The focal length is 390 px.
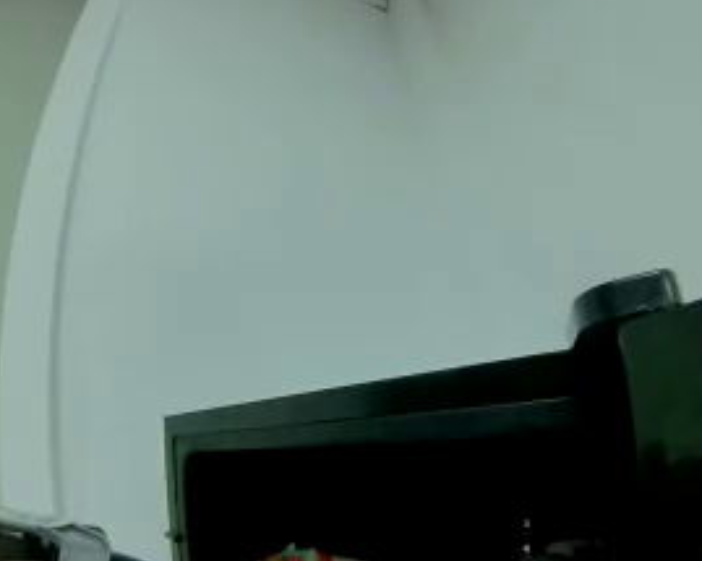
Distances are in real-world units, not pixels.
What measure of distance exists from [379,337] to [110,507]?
0.664 m

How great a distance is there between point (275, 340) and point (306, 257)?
0.688 ft

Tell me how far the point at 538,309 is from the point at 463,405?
30.74 inches

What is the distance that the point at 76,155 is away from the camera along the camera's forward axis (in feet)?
2.550

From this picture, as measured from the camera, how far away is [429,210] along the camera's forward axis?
1129mm

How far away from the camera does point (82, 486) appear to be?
565 millimetres

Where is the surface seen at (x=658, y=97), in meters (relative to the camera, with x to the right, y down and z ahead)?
(0.591, -0.398, 0.674)

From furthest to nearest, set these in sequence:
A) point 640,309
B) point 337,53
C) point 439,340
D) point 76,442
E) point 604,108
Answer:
point 337,53 > point 439,340 > point 604,108 > point 76,442 > point 640,309

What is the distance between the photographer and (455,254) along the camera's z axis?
1.072 m

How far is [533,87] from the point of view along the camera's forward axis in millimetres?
949

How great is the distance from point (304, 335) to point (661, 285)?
76.8cm

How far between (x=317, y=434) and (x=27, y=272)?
0.755 meters

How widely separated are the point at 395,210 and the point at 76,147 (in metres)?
0.762

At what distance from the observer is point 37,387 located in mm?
597

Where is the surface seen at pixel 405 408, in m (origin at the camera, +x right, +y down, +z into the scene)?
(0.027, 0.062, 0.185)

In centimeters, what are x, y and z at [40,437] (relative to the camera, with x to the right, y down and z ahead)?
(-55.9, 24.3, 56.7)

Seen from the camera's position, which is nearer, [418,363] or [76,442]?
[76,442]

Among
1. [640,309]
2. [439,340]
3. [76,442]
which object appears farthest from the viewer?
[439,340]

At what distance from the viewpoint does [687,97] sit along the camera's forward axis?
622mm

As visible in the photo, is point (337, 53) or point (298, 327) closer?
point (298, 327)

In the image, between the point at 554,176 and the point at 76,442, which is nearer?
the point at 76,442

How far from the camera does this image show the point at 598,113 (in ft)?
2.593

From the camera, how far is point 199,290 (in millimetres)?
790
